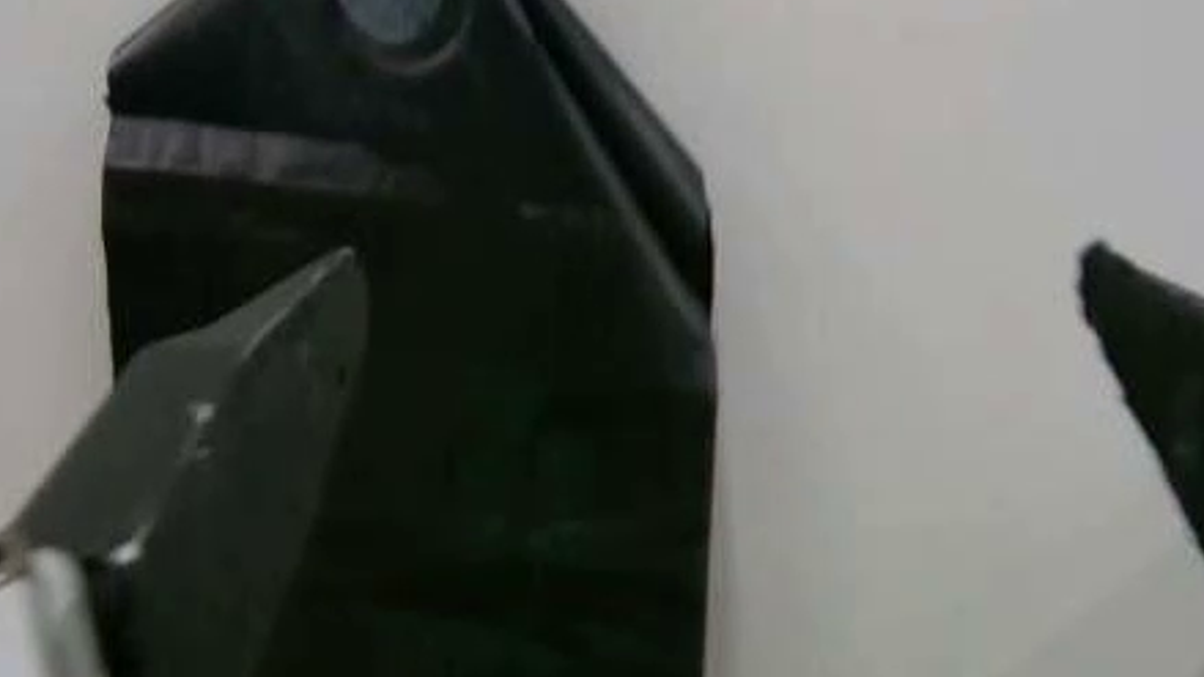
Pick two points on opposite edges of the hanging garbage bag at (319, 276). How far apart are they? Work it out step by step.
Actual size ≈ 29.8 cm
Edge pixels: (108, 276), (711, 276)
Size in pixels = 711 - 108 = 603 px
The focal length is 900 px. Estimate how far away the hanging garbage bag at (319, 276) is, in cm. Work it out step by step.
Depth = focal length · actual size / size in pixels = 900 · 29.8 / 603 = 44.5 cm
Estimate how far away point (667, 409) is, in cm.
43.4
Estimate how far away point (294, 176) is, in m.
0.431
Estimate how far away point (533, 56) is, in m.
0.411
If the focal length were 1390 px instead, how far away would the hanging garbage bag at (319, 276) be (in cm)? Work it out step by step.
Depth = focal length · actual size / size in pixels = 1390 · 29.8 / 603 = 68.7 cm
